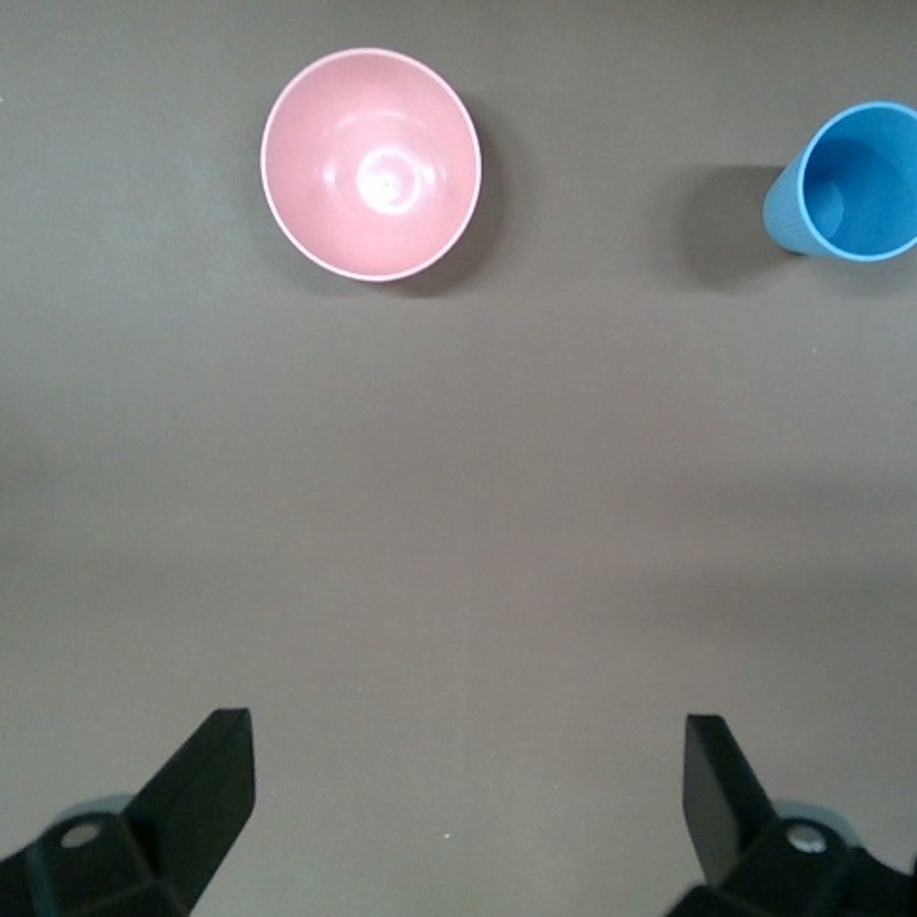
Moving forward 20 cm along where it's aimed, does the hand stay short of the bowl at column 369, row 148?
Answer:
Yes.
What vertical correction in the tool frame aligns the tool tip with the bowl at column 369, row 148?
Answer:
Just 22.8 cm up.
gripper has to go right for the bowl at column 369, row 148?
Answer:
No.
